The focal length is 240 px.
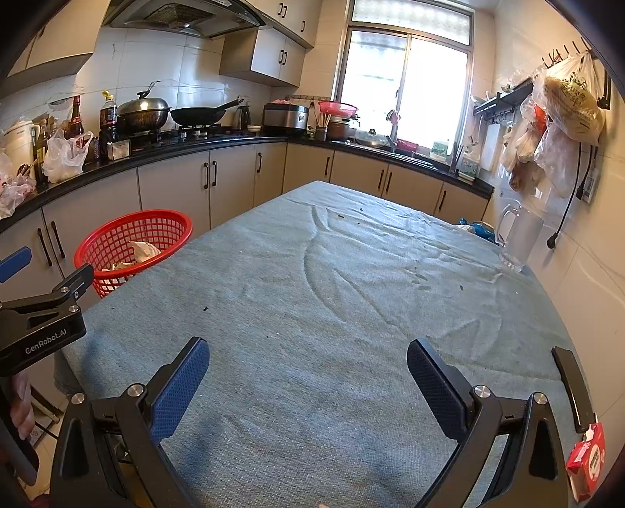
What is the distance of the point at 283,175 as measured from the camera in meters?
1.679

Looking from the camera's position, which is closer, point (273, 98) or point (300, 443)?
point (300, 443)

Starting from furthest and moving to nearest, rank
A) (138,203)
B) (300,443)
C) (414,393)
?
(138,203) > (414,393) > (300,443)

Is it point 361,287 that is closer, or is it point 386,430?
point 386,430

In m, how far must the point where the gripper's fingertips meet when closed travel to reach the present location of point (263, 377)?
0.067

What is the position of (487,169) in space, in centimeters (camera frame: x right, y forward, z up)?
(125.0, 120.6, 70.2)

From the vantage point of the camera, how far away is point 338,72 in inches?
62.84

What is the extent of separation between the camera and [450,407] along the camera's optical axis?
64 mm

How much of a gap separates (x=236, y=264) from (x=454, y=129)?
216.4 cm

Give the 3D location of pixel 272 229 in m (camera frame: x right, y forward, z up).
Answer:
(-0.056, 0.375, 0.065)

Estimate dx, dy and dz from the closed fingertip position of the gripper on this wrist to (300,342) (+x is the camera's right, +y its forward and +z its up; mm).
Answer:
(-7, 73, -27)

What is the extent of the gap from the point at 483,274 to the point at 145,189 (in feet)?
3.464

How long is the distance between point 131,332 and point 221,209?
1.147 m

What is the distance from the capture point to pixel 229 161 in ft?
3.624

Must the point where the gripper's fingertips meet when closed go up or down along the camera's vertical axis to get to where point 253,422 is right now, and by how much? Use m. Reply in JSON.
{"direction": "down", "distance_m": 0.065}

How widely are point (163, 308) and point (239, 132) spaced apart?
165.7 cm

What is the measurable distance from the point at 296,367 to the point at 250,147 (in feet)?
4.362

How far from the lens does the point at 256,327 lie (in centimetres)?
20.7

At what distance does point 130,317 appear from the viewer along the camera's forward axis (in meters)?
0.182

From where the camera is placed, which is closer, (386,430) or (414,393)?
(386,430)

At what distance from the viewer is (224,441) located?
0.116 m

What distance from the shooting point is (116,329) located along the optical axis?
0.544 ft

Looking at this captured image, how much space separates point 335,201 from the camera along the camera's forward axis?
0.539m

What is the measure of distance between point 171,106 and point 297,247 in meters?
1.482

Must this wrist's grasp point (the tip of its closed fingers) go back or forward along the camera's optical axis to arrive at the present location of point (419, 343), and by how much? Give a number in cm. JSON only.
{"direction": "back", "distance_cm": 3.3}

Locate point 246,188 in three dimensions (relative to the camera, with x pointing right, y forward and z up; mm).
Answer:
(-365, 1338, 487)

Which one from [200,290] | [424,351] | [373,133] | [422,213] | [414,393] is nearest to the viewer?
[424,351]
